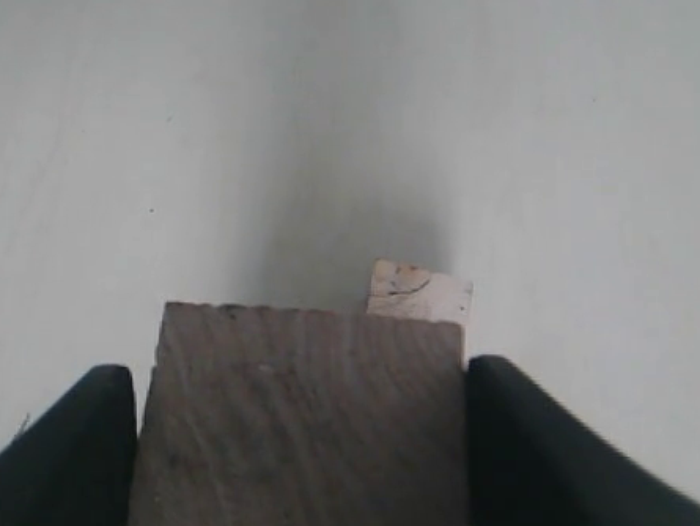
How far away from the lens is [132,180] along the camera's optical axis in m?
0.369

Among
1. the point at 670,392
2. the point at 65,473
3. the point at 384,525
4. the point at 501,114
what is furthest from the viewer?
the point at 501,114

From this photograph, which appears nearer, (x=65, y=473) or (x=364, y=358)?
(x=65, y=473)

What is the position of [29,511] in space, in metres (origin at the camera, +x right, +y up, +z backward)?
(-0.032, -0.024, -0.077)

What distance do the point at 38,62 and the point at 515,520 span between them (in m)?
0.381

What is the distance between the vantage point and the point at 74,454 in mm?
89

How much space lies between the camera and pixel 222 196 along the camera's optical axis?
369mm

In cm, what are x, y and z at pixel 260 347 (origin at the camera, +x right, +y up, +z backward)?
(-1.5, -1.4, -12.6)

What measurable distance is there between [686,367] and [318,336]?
0.268 meters

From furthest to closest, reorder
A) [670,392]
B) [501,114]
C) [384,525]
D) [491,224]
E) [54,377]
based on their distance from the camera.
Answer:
[501,114]
[491,224]
[670,392]
[54,377]
[384,525]

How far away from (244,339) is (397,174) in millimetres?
267

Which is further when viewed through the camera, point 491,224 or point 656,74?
point 656,74

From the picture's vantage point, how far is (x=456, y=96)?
412mm

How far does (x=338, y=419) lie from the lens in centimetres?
12.2

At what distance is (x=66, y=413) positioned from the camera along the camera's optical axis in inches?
3.81

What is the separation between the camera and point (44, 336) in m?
0.328

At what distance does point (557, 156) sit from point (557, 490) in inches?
13.07

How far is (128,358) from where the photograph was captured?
0.327m

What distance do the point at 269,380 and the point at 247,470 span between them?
0.046ft

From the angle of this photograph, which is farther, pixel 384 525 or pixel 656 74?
pixel 656 74

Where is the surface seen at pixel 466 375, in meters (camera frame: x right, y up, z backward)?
(0.017, -0.016, -0.117)

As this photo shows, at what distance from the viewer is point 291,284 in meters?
0.350

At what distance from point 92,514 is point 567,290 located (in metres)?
0.302
